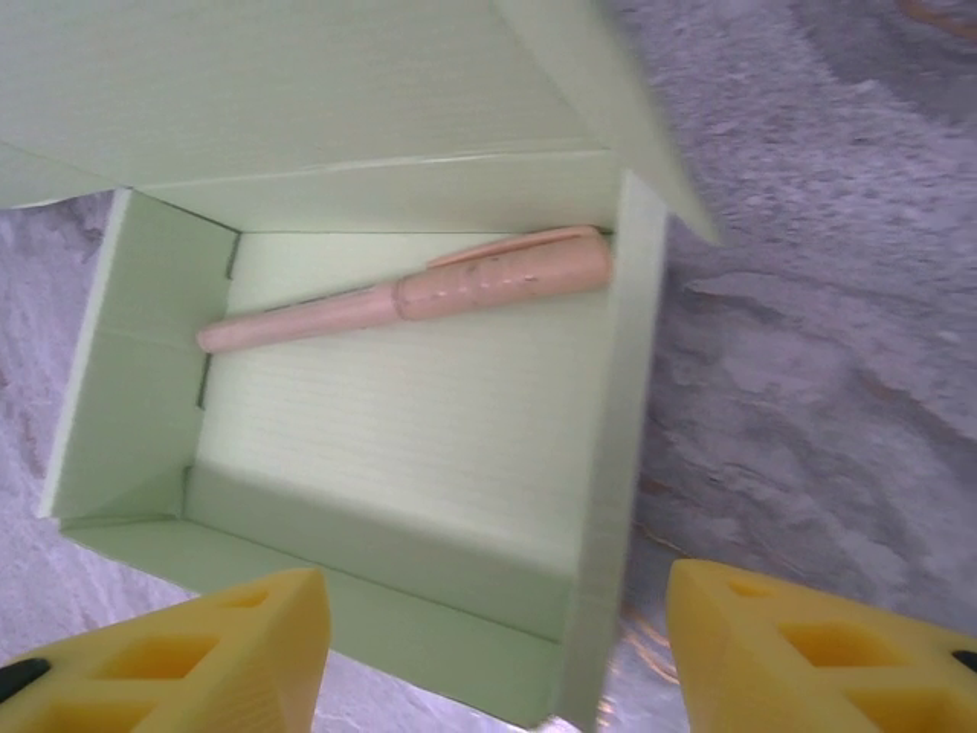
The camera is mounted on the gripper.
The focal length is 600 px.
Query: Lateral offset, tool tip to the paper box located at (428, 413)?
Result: About 0.018 m left.
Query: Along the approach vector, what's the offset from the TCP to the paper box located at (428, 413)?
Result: Approximately 0.074 m.
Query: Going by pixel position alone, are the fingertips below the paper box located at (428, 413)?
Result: Yes.
